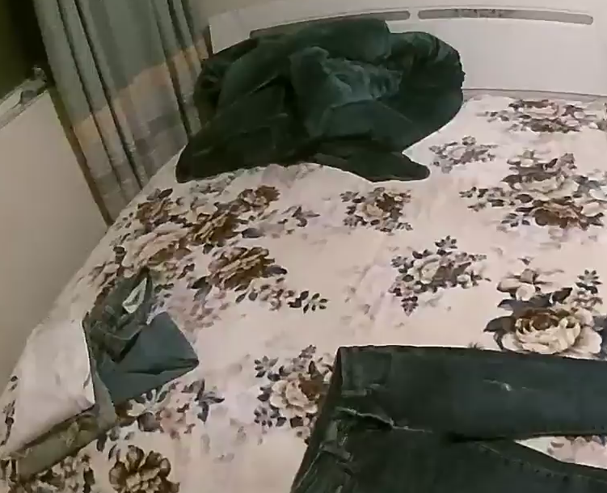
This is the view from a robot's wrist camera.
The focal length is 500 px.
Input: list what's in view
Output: bed, floral bedspread, dark jeans, bunched dark green fabric, folded cloth item, curtain
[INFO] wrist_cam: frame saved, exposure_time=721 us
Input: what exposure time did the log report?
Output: The log reported an exposure time of 721 us.
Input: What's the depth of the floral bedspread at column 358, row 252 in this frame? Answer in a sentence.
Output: As far as I can tell, the floral bedspread at column 358, row 252 is 1.12 meters from the camera.
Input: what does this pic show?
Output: A bed with a floral cover that has dark jeans, a bunched-up dark green fabric item and a partly folded garment lying on it.
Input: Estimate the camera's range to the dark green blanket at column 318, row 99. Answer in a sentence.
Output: As far as I can tell, the dark green blanket at column 318, row 99 is 1.56 meters from the camera.
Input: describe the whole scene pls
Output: A bed with a cream and brown floral cover fills most of the view, with a white headboard at the back and a curtain on the left. A dark green fabric bundle sits near the headboard, and dark jeans lie at the lower right. A smaller blue-grey and white cloth item is on the left side of the bed.
